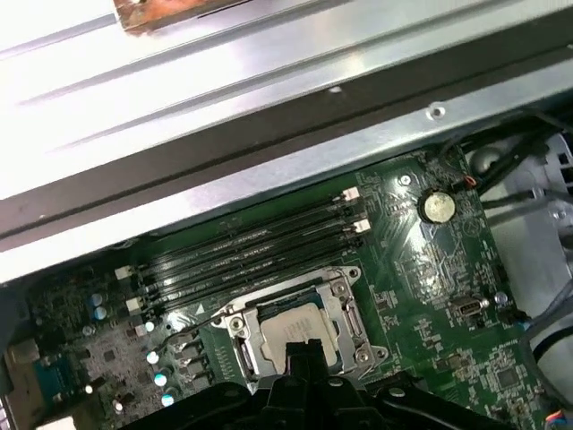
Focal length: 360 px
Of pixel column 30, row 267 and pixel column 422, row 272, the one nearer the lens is pixel column 30, row 267.
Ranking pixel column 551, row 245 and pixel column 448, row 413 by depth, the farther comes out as pixel column 551, row 245.
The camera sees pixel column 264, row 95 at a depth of 26 cm.
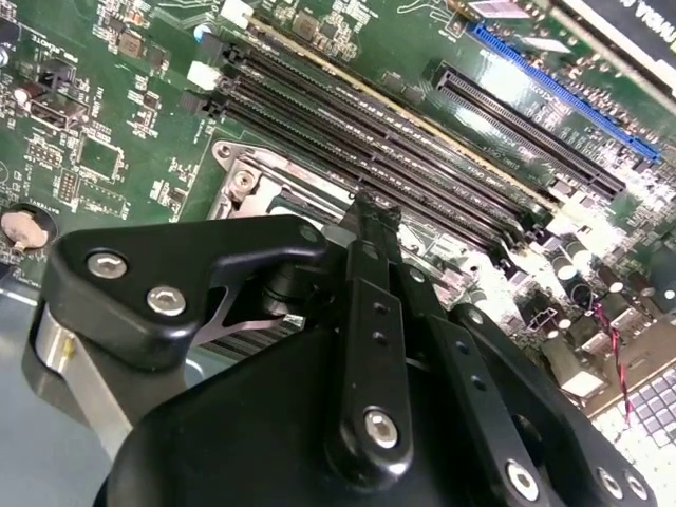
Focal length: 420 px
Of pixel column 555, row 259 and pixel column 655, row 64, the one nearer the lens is pixel column 655, row 64.
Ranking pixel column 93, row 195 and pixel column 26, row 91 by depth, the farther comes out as pixel column 93, row 195.
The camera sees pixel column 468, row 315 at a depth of 12 cm.
